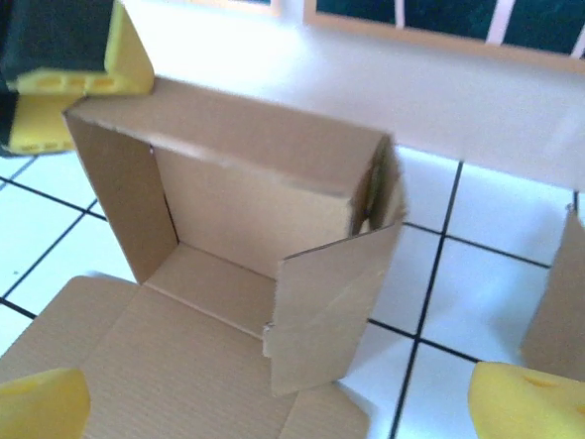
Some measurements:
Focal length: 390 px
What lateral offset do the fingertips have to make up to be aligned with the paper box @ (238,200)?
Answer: left 2.2 centimeters
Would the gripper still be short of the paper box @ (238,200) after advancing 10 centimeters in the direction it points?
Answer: yes
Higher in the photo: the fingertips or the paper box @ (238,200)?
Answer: the paper box @ (238,200)
